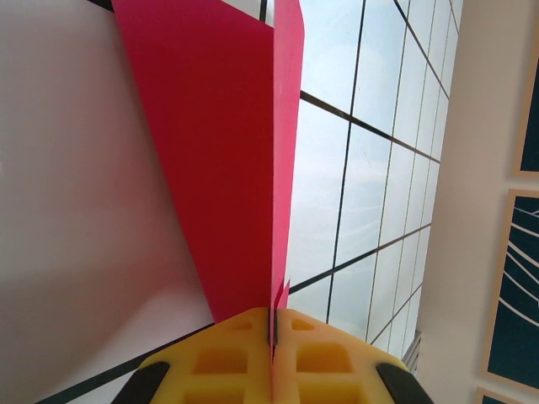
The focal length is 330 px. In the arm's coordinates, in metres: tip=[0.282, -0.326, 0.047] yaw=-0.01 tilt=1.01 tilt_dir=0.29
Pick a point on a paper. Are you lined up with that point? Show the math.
Paper: at (219, 151)
Going straight down, the gripper lands at: (181, 291)
Error right in the image ≈ 0.005 m
Error up in the image ≈ 0.047 m
Image right, in the arm's axes = (cos(yaw), sin(yaw)) = (cos(-0.01), sin(-0.01)) = (1.000, -0.010)
Image up, in the arm's axes = (-sin(yaw), cos(yaw)) = (0.010, 1.000)
Move = error right · image right + error up · image up = 0.005 · (1.000, -0.010) + 0.047 · (0.010, 1.000) = (0.005, 0.047) m
Goal = tip + move = (0.282, -0.326) + (0.005, 0.047) = (0.287, -0.279) m
Length of the move = √(0.005² + 0.047²) = 0.047 m
Lined up (within 0.02 m)? 0.047 ≥ 0.02, so no
